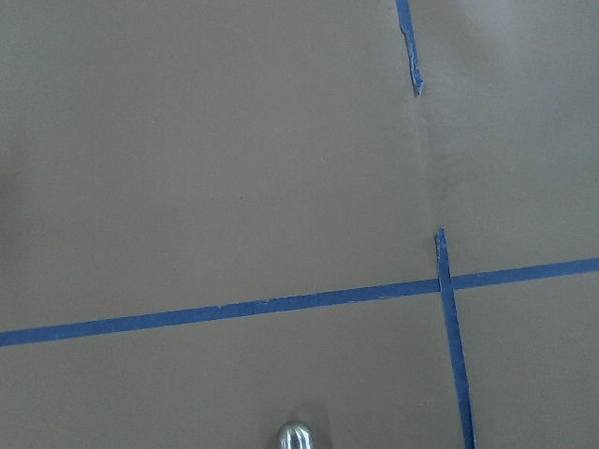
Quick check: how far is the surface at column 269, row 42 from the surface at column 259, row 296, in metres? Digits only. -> 0.195
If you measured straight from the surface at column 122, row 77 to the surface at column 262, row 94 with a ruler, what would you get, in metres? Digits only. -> 0.107
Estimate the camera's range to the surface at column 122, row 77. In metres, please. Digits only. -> 0.329
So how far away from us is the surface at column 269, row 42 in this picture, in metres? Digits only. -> 0.339
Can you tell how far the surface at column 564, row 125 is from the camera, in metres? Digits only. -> 0.343
